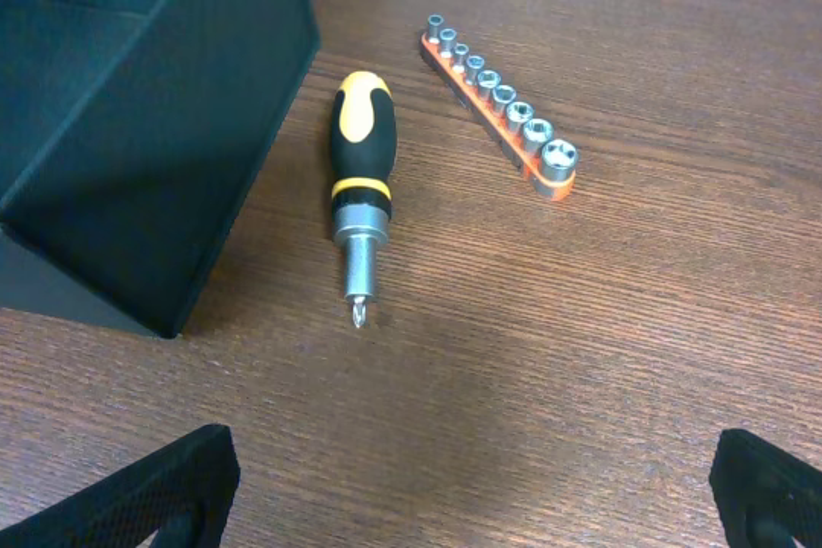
For a 5 cm opening, is the yellow-black screwdriver narrow enough? Answer in JSON.
Answer: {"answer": true}
